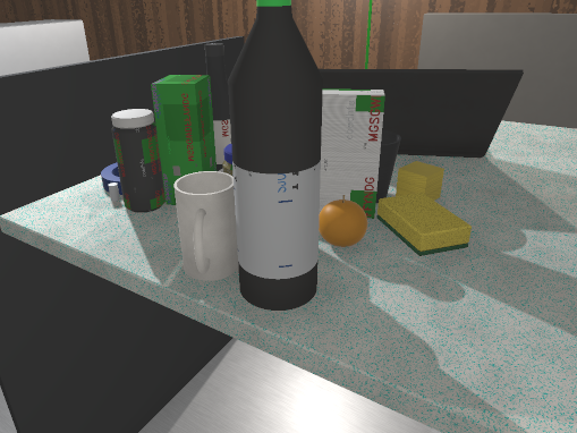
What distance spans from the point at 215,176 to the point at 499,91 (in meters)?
0.494

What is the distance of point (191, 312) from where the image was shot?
1.670 feet

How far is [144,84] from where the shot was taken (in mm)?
1096

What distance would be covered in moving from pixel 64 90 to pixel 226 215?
630 mm

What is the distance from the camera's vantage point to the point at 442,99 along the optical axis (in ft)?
2.533

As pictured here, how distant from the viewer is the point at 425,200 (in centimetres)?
65.3

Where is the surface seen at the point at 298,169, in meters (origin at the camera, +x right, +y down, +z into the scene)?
(0.009, -0.043, 0.417)

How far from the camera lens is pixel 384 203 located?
0.644 m

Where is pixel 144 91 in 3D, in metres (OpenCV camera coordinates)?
(-0.360, -0.313, 1.102)

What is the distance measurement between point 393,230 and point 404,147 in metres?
0.320

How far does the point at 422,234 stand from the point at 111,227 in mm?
427

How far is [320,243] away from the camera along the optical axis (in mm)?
608

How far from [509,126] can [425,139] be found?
0.339 meters

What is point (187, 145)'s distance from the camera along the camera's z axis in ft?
2.167

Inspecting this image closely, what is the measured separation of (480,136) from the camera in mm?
844

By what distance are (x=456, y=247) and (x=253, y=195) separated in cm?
30.0

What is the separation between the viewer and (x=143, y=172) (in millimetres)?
653

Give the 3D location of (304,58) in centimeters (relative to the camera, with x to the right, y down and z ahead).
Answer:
(1.3, -13.7, 38.8)
